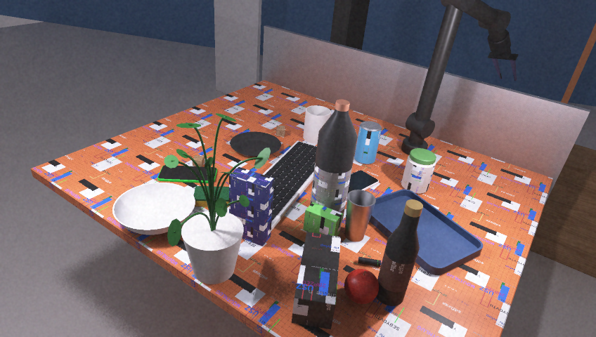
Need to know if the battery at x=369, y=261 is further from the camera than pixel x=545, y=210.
No.
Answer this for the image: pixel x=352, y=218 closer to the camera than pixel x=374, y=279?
No.
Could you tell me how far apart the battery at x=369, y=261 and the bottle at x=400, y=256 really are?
Close to 16.2 centimeters.
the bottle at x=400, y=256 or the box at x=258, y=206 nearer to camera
It looks like the bottle is nearer.
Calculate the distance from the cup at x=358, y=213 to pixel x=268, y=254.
Approximately 22.2 centimeters.
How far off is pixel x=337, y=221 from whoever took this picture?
96.3 centimeters, roughly.
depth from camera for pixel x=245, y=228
The camera is 95.0 centimeters from pixel x=245, y=228.
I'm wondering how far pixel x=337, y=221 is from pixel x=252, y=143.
My estimate is 49.9 centimeters.
